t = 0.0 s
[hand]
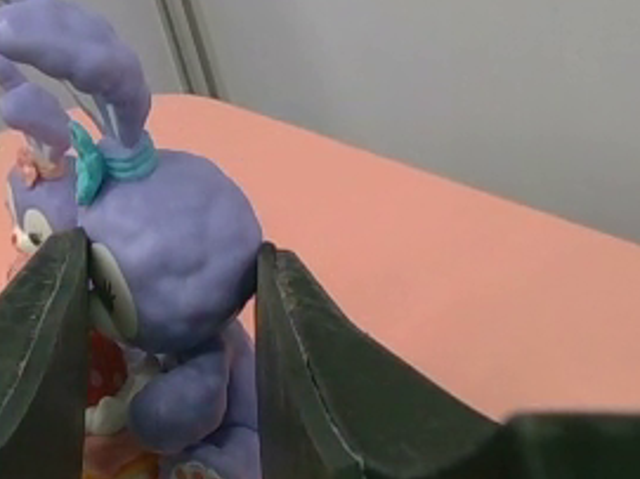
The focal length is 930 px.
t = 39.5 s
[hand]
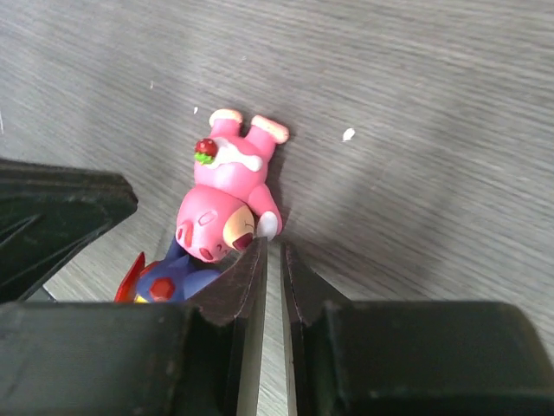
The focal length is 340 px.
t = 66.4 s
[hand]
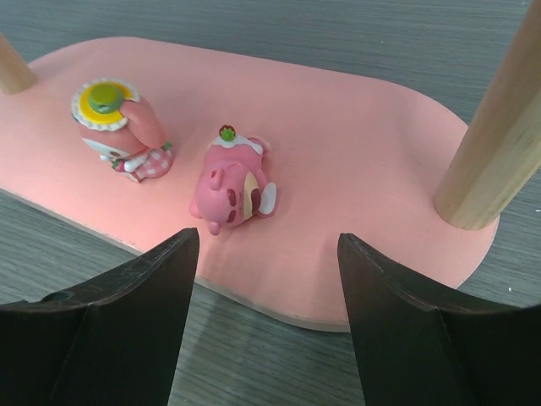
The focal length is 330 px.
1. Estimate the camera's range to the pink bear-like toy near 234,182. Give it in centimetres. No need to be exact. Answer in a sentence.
I'd say 16 centimetres.
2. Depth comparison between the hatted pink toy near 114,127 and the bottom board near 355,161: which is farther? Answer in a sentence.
The bottom board is the farther one.
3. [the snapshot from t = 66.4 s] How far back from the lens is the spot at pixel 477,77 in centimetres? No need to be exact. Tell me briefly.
Looks like 27 centimetres.
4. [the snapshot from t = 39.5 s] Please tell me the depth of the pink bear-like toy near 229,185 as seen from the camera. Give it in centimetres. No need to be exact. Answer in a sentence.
I'd estimate 13 centimetres.
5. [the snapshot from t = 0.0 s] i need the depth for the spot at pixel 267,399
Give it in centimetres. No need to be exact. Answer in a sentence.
The depth is 12 centimetres.
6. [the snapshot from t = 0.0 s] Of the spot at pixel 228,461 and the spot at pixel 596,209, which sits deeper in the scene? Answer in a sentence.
The spot at pixel 596,209 is the farther one.
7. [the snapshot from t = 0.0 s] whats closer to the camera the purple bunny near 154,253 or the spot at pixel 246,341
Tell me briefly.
The purple bunny near 154,253, I think.
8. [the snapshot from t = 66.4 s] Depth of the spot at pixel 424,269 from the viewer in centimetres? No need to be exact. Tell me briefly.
Maybe 16 centimetres.
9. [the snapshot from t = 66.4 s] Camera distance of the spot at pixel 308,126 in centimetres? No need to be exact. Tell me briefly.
22 centimetres, roughly.
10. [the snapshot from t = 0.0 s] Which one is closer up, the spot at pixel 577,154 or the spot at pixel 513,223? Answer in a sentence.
Pretty sure it's the spot at pixel 513,223.
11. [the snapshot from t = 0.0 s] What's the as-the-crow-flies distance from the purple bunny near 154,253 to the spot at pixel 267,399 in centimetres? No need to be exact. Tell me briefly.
3 centimetres or so.
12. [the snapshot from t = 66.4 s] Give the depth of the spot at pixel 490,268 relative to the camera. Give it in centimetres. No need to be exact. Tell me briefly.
Looks like 18 centimetres.
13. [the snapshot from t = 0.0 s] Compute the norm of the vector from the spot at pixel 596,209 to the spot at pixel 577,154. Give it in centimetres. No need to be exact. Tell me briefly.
4 centimetres
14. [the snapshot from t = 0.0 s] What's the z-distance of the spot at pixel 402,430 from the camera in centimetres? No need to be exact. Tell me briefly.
8 centimetres, roughly.
